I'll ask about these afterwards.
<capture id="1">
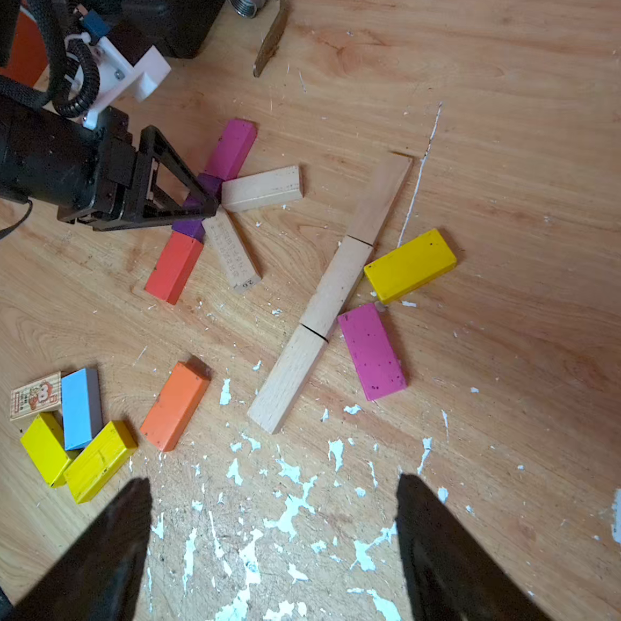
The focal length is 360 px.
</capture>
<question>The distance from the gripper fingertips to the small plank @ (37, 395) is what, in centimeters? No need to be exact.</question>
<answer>About 34 cm from the small plank @ (37, 395).</answer>
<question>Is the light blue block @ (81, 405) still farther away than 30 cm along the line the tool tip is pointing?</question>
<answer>no</answer>
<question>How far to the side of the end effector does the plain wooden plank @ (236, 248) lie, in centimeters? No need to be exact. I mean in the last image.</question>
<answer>It comes to 4 cm left.</answer>
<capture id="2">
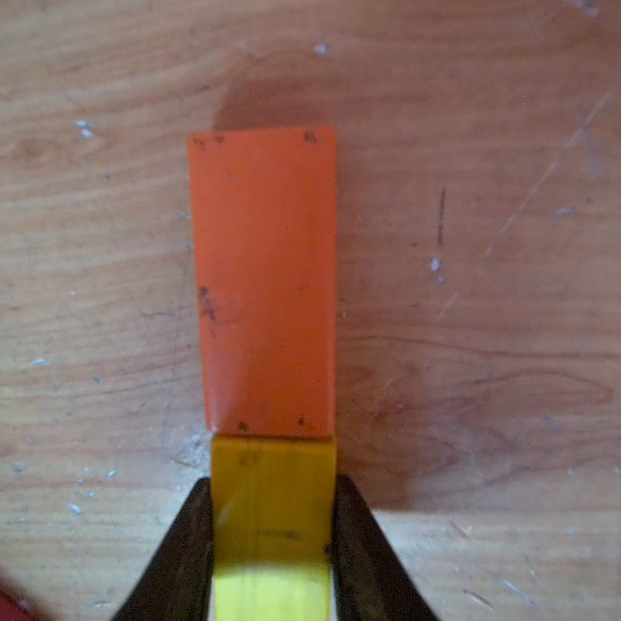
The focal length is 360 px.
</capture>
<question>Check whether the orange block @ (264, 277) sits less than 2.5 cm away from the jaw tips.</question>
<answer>no</answer>
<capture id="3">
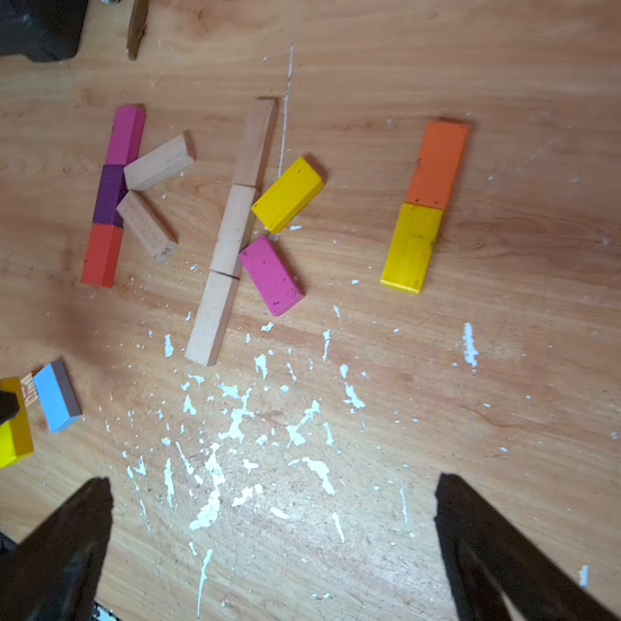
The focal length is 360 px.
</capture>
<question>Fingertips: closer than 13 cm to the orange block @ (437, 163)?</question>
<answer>no</answer>
